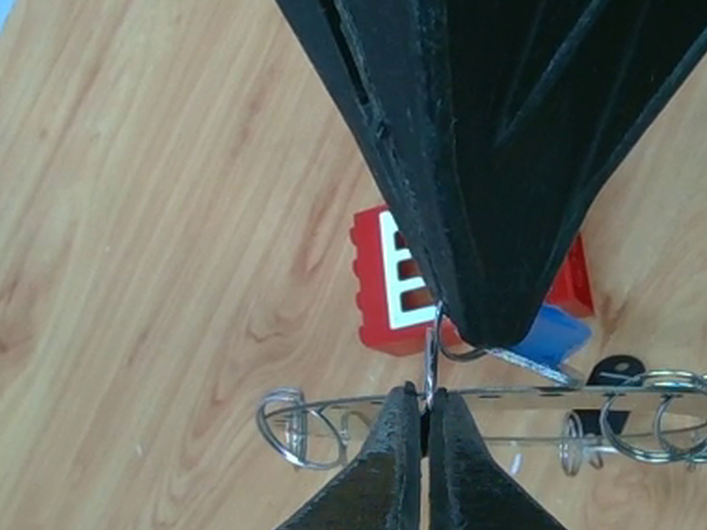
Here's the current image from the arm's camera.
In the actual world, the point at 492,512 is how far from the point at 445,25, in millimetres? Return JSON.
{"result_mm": 54}
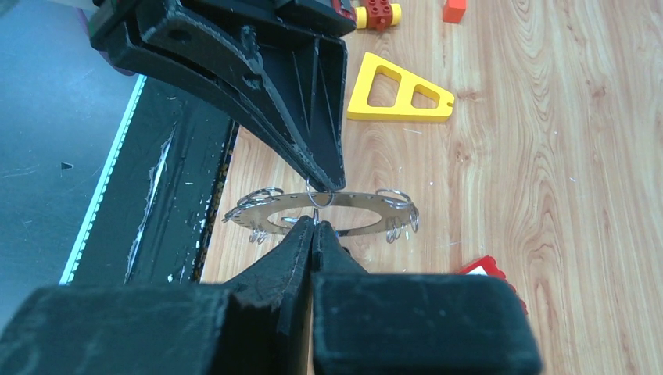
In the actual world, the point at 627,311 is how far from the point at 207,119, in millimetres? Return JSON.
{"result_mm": 514}
